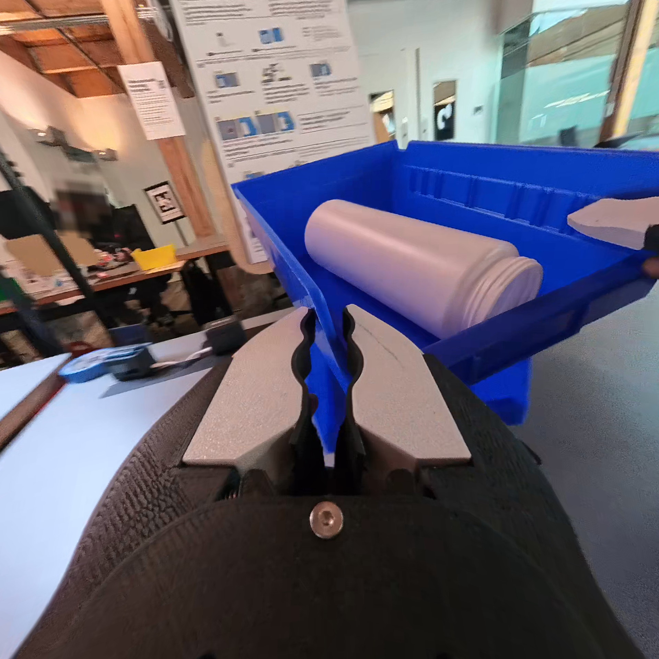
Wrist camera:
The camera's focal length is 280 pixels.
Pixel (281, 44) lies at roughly 46 centimetres from the camera.
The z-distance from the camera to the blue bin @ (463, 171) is 27 centimetres.
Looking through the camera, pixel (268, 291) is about 312 centimetres away.
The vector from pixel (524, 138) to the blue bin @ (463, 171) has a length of 588 centimetres.
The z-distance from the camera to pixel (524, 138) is 441 centimetres.
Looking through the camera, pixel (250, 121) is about 46 centimetres away.
